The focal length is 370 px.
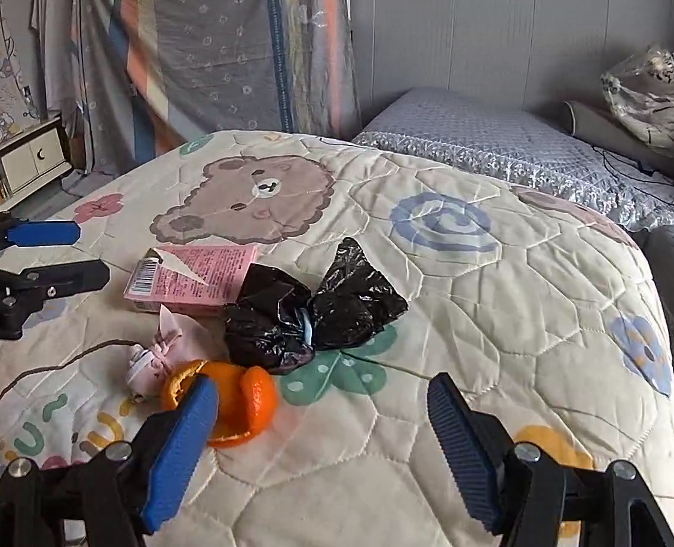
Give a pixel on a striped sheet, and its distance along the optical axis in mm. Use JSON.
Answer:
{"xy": [217, 26], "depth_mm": 1273}

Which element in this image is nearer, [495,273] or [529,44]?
[495,273]

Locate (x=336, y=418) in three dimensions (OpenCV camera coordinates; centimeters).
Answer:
(0.0, 8.1, 19.6)

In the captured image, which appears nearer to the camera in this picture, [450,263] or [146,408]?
[146,408]

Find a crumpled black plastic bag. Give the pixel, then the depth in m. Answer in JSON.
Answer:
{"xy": [312, 307], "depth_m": 0.232}

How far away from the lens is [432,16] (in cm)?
142.6

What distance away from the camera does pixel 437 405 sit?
0.356ft

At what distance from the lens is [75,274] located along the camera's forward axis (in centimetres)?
16.2

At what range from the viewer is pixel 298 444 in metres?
0.18

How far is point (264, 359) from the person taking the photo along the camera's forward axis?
19.6cm

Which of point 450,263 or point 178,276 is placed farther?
point 450,263

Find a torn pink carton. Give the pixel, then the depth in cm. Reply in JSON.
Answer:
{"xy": [193, 277], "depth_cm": 25.8}

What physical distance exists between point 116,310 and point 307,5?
1.39 metres

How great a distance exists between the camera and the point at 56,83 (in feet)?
5.44

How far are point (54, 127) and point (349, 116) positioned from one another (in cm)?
202.2

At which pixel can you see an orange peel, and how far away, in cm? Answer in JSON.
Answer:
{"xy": [235, 396], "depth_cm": 18.0}

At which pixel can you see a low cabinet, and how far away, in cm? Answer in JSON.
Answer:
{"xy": [20, 163], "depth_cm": 160.8}

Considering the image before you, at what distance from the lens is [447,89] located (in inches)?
64.03

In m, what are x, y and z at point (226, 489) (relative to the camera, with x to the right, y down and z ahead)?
(-0.056, 0.111, 0.158)

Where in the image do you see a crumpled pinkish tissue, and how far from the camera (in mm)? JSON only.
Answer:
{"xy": [151, 360], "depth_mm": 196}

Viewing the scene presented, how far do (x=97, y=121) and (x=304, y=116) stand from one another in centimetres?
135.4

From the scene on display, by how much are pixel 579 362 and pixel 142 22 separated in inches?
80.63

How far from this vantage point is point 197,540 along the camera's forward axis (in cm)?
13.3
